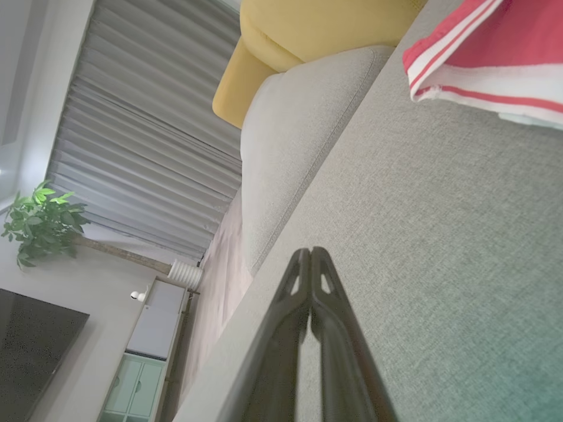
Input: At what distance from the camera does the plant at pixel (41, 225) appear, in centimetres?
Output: 284.0
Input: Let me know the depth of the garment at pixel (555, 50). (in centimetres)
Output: 10.9
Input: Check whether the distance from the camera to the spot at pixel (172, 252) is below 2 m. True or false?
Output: false
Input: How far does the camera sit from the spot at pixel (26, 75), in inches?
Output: 116.0
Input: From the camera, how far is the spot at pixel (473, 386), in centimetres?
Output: 11.0
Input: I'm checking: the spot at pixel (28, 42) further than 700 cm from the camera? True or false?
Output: false
